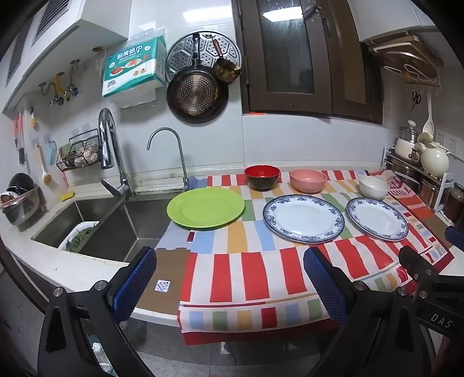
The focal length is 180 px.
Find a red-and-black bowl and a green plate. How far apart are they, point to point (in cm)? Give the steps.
Red-and-black bowl: at (263, 178), depth: about 50.4 cm
Green plate: at (206, 207), depth: about 48.2 cm
Offset across the image: about 17.8 cm
Depth offset = 50.4 - 48.2 = 2.2 cm
Straight-line distance = sqrt(offset across the image^2 + depth offset^2) = sqrt(17.8^2 + 2.2^2) = 17.9 cm
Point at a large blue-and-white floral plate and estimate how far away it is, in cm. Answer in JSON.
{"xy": [305, 219], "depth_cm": 40.4}
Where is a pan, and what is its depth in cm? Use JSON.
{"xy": [197, 98], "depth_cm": 51.0}
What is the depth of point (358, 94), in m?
0.55
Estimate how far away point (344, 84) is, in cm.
53.6
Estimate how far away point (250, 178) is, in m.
0.52
